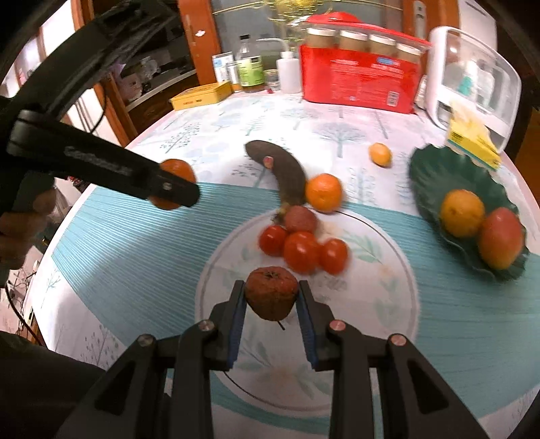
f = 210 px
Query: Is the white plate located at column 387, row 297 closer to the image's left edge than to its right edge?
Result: no
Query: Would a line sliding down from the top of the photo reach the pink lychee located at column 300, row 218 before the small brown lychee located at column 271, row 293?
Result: yes
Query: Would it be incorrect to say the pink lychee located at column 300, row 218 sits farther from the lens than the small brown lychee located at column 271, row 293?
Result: no
